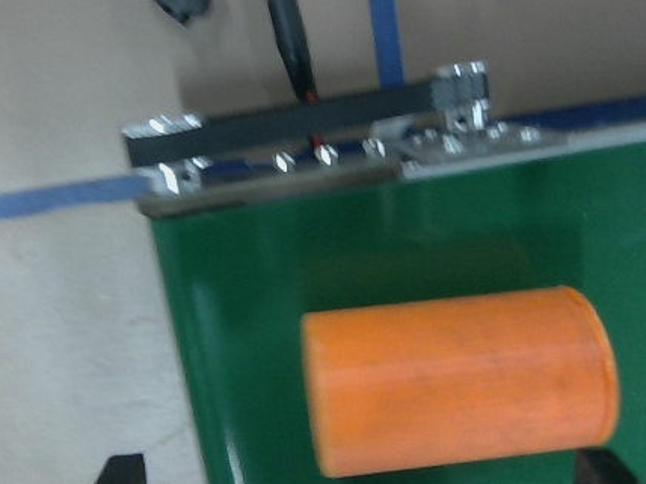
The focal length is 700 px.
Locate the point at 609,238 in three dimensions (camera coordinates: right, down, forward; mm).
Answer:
(91, -1, 227)

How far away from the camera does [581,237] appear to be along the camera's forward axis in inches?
8.87

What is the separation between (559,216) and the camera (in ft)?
0.730

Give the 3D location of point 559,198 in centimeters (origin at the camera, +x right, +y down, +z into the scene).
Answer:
(7.4, -1.4, 22.1)

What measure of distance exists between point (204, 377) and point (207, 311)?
23mm

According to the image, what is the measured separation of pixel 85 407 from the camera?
29.8 cm

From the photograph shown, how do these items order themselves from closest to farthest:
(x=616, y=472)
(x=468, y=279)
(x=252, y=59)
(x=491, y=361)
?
1. (x=616, y=472)
2. (x=491, y=361)
3. (x=468, y=279)
4. (x=252, y=59)

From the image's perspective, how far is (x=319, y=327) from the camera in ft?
0.688

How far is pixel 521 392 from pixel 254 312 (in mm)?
82

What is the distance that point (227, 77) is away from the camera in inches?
10.58

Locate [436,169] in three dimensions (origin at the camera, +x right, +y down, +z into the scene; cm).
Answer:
(3.5, -2.2, 21.4)

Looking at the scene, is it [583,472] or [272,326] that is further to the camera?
[272,326]

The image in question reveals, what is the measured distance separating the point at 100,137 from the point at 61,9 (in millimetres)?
50

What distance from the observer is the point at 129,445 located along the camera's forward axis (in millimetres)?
304

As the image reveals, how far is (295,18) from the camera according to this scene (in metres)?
0.260

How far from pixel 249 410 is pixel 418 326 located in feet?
0.207

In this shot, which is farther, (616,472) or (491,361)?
(491,361)

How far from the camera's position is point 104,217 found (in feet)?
0.912

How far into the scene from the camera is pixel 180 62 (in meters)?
0.265

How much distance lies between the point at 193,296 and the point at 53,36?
0.120 metres

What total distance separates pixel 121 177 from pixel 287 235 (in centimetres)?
9.5

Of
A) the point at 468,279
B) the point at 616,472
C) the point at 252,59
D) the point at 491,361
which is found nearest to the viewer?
the point at 616,472

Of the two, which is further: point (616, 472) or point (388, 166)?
point (388, 166)
